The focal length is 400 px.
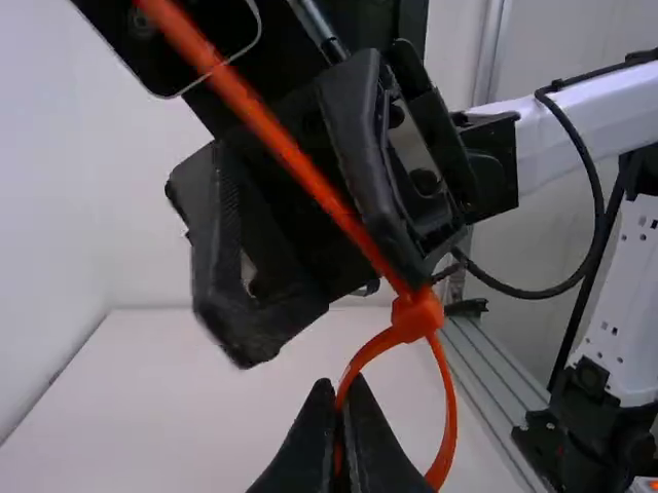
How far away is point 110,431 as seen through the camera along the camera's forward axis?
0.560m

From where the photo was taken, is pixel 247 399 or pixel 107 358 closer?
pixel 247 399

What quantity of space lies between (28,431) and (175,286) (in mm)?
403

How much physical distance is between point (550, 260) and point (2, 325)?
111.0 cm

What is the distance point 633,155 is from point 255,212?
37.9cm

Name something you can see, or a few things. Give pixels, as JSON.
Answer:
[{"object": "tie", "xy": [410, 337]}]

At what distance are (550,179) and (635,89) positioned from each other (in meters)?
0.088

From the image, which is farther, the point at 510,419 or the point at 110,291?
the point at 110,291

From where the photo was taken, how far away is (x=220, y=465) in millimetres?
516

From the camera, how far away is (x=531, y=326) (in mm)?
1077

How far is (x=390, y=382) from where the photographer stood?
70.1 centimetres

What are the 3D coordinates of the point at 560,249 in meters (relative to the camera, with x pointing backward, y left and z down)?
(-1.003, -0.561, -0.003)

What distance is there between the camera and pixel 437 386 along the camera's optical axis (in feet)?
2.281

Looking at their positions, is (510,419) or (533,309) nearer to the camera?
(510,419)

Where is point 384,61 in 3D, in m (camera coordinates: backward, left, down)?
(-0.113, -0.013, -0.054)

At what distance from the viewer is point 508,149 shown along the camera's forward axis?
0.779 feet

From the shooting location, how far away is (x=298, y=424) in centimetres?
6.9

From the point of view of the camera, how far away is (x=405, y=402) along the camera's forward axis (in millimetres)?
652
